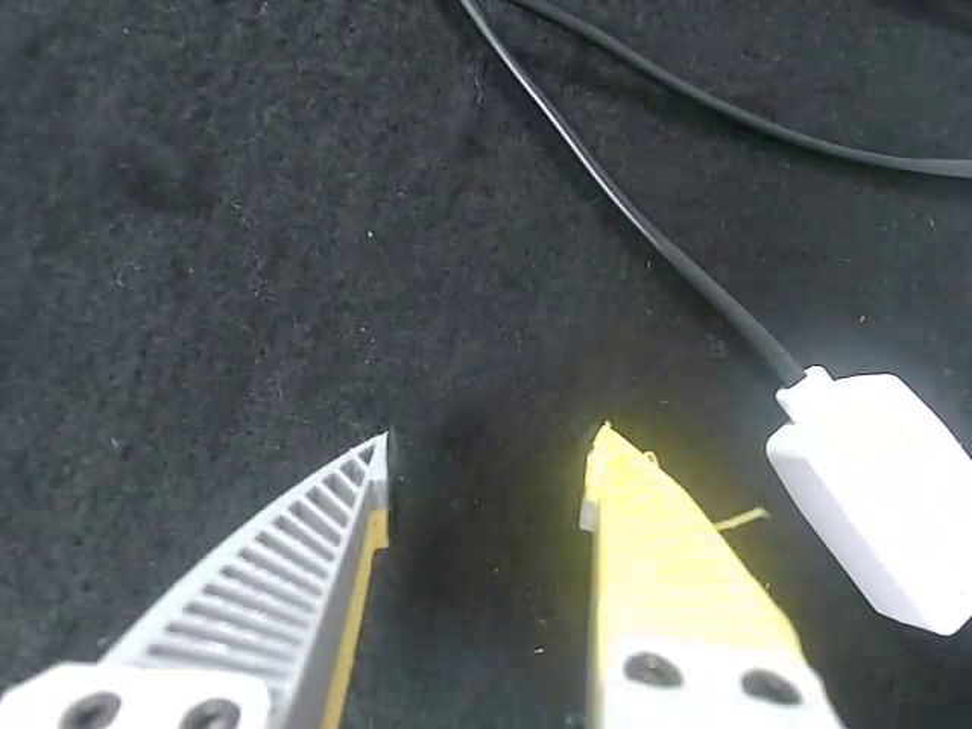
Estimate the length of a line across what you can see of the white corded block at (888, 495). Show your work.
True size ~ 3.2 cm
Endpoints: (825, 543), (957, 444)
Size in the image = sqrt((957 - 825)**2 + (543 - 444)**2) = 165 px
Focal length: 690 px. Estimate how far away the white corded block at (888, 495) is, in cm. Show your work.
Distance from the camera = focal length * true size / size in the image = 690 * 3.2 / 165 = 13.4 cm
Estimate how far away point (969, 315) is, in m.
0.16
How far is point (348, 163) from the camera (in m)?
0.15
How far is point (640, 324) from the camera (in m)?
0.15
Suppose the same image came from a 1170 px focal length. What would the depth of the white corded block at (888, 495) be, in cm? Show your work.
Distance from the camera = focal length * true size / size in the image = 1170 * 3.2 / 165 = 22.7 cm
